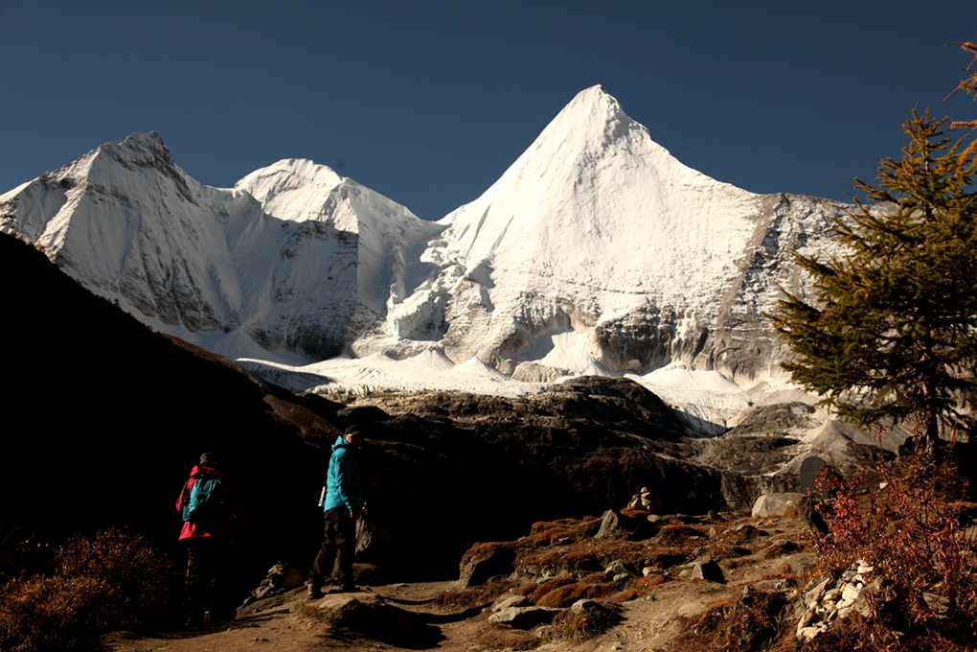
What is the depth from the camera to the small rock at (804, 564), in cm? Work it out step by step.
Opposite edges: (788, 561), (816, 561)
Physical size across the view ≈ 34.8 cm
Size in the image = 816 - 788 = 28 px
Focal length ≈ 740 px
Depth = focal length × physical size / size in the image = 740 × 34.8 / 28 = 919.7 cm
